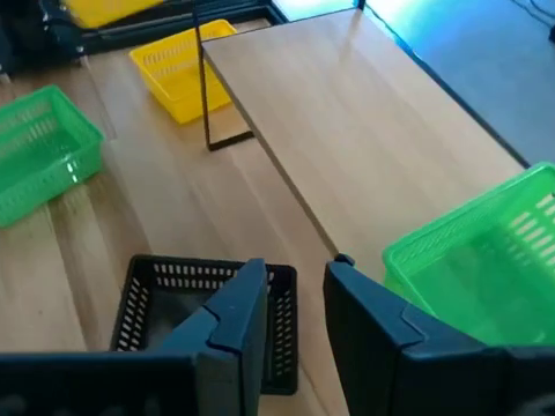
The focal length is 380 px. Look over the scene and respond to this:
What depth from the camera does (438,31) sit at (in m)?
2.20

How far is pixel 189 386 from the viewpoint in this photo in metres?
0.04

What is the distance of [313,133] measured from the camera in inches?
12.87

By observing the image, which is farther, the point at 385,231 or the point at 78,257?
the point at 78,257

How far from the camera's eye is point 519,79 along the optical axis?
2053mm

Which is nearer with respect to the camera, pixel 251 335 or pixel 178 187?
pixel 251 335

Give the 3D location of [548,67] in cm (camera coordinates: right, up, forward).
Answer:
(151.0, 78.3, 214.1)

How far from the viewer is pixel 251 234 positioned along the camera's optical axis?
434mm

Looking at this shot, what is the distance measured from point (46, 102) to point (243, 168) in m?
0.25

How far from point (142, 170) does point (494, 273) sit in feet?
1.26

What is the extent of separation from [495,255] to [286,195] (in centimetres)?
24.4

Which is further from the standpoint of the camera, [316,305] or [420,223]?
[316,305]

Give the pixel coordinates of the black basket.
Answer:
(194,303)

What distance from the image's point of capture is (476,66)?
2.07 m

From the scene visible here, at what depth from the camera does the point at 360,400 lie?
80 mm

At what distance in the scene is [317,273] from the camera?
1.377 feet

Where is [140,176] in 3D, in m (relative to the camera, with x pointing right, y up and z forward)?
(-0.168, 0.039, 0.454)

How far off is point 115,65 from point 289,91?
0.34 m
